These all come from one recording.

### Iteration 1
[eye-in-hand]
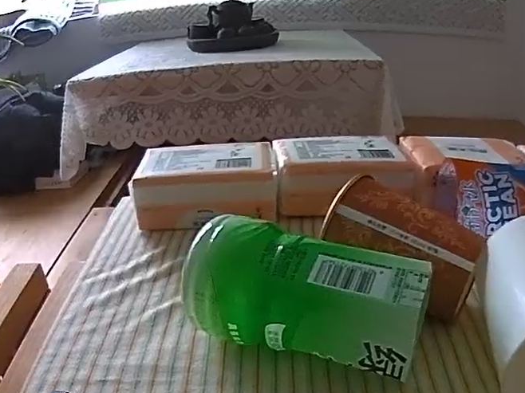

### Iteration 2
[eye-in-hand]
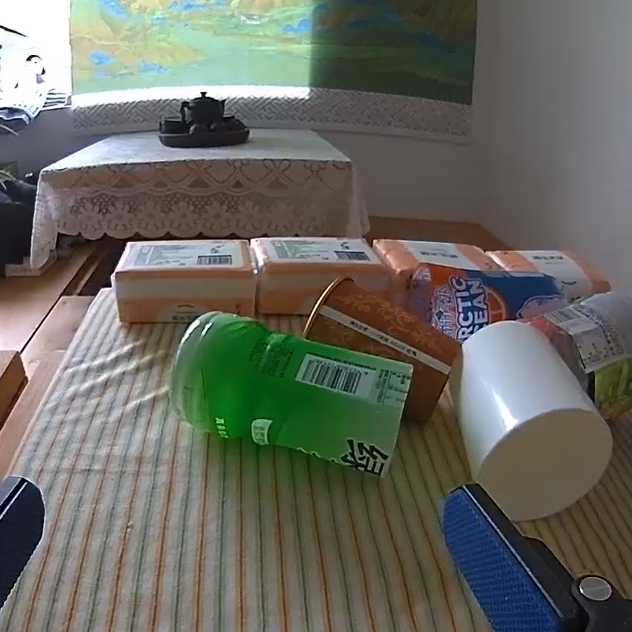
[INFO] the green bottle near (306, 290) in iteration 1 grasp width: 55 mm
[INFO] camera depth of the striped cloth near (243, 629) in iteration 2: 169 mm
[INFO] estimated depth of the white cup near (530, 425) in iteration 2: 181 mm
